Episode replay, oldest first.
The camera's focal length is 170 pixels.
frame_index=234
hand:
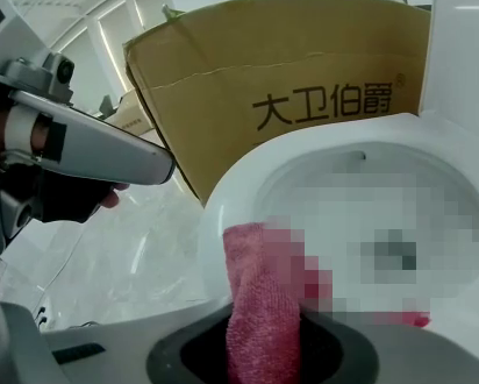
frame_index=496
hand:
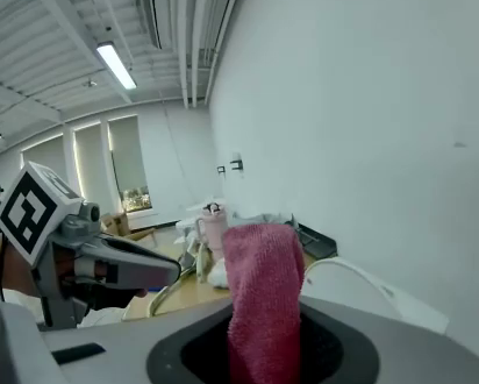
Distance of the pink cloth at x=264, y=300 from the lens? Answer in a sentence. The distance from the camera to the pink cloth at x=264, y=300 is 6.7 cm.
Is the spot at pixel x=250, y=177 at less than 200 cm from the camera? Yep.
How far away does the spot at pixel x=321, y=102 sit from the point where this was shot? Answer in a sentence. Along the camera's viewing axis, the spot at pixel x=321, y=102 is 61.3 cm out.
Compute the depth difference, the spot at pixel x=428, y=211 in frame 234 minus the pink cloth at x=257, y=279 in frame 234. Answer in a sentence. The additional distance from the camera to the spot at pixel x=428, y=211 in frame 234, beyond the pink cloth at x=257, y=279 in frame 234, is 14.5 cm.
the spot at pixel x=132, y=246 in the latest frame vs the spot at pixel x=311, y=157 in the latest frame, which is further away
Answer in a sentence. Between the spot at pixel x=132, y=246 in the latest frame and the spot at pixel x=311, y=157 in the latest frame, the more distant from the lens is the spot at pixel x=311, y=157 in the latest frame.
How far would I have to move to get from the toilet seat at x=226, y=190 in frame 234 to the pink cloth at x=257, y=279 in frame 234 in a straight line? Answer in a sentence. Measured in 3D, the distance from the toilet seat at x=226, y=190 in frame 234 to the pink cloth at x=257, y=279 in frame 234 is 15.7 cm.
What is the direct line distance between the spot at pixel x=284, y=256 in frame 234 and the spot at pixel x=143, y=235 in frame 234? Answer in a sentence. The spot at pixel x=284, y=256 in frame 234 and the spot at pixel x=143, y=235 in frame 234 sit about 95.5 cm from each other.
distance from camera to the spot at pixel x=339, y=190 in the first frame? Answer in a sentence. The distance between the camera and the spot at pixel x=339, y=190 in the first frame comes out to 30.4 cm.
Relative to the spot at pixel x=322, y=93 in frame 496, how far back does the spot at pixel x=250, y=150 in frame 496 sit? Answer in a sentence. Behind the spot at pixel x=322, y=93 in frame 496, at a greater camera distance, sits the spot at pixel x=250, y=150 in frame 496, by 96.6 cm.
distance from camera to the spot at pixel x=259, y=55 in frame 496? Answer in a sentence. The spot at pixel x=259, y=55 in frame 496 appears at a camera distance of 106.5 cm.
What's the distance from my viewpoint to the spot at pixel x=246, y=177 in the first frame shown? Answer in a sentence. The depth at the spot at pixel x=246, y=177 in the first frame shown is 23.6 cm.
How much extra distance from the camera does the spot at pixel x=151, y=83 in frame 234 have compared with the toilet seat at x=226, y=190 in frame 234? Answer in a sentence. The depth of the spot at pixel x=151, y=83 in frame 234 exceeds that of the toilet seat at x=226, y=190 in frame 234 by 11.2 cm.
